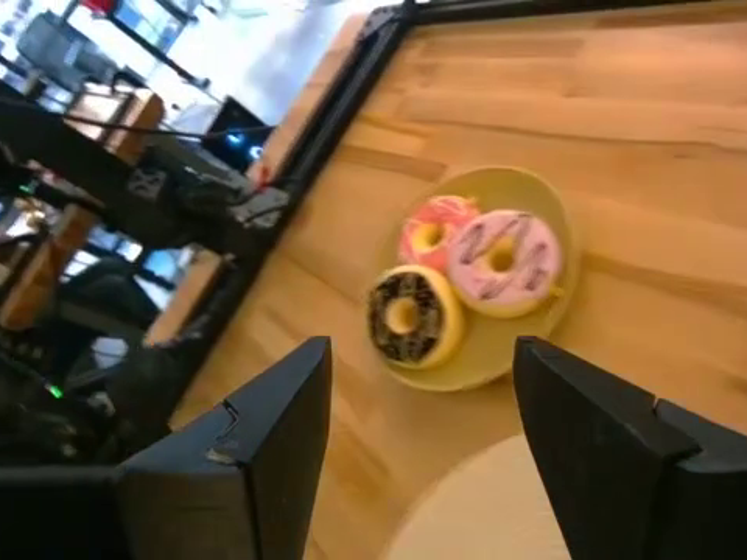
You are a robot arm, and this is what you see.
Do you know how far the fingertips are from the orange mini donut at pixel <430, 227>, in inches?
13.6in.
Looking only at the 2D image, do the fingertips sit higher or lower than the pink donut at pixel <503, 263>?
Lower.
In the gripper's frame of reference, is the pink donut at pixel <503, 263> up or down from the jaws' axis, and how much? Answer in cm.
6.8cm down.
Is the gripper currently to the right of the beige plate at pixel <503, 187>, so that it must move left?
No.
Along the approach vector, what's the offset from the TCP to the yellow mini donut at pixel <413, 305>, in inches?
10.7in.
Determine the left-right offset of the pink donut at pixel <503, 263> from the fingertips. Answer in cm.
7.7cm to the right.
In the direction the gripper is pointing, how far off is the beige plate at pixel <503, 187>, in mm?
328mm.
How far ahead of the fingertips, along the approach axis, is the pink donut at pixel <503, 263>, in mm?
262mm.
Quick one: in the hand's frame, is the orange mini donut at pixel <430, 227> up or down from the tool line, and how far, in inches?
2.4in down.
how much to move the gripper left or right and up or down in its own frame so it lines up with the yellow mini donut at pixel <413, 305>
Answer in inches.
0.4in to the right / 4.2in down.
